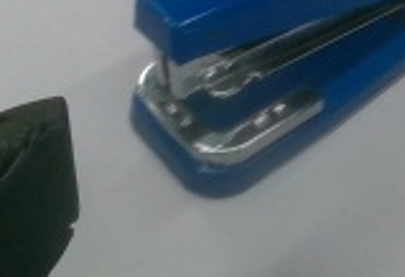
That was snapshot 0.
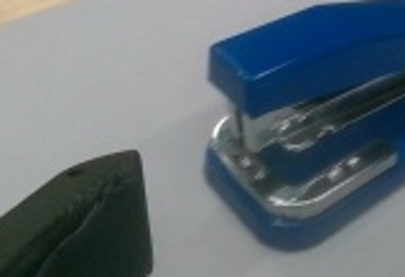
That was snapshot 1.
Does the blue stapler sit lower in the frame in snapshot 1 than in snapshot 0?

yes

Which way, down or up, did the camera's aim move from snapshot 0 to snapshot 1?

up

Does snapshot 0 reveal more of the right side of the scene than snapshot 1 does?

yes

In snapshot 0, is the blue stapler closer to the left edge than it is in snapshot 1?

yes

